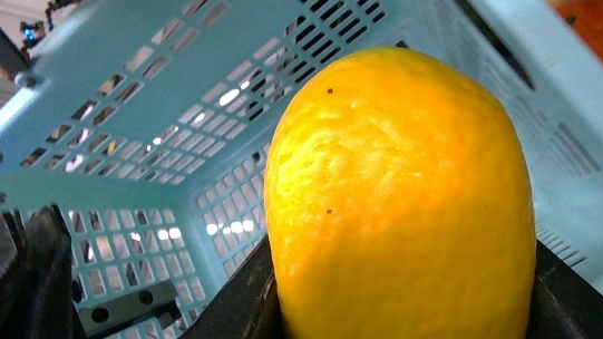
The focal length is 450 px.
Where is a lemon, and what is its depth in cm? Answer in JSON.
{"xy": [401, 219], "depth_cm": 6.6}
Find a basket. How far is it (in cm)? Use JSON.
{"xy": [246, 47], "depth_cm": 33.7}
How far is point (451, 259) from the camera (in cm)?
6.7
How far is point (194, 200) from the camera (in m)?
0.446
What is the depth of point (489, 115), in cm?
7.4
